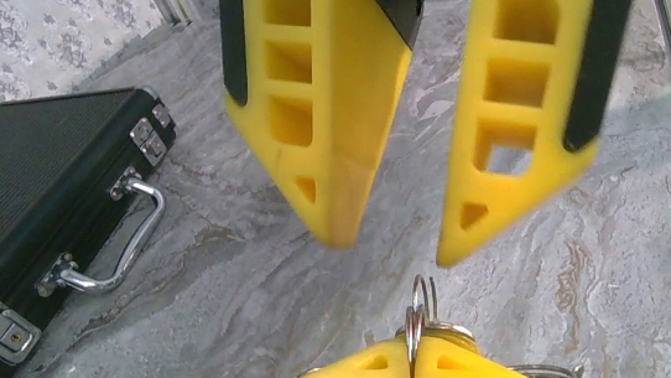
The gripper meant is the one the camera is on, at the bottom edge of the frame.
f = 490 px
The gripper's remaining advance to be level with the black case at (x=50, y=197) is 9.7in.
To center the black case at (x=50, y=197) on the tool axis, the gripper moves 10.5in left and 3.6in down.
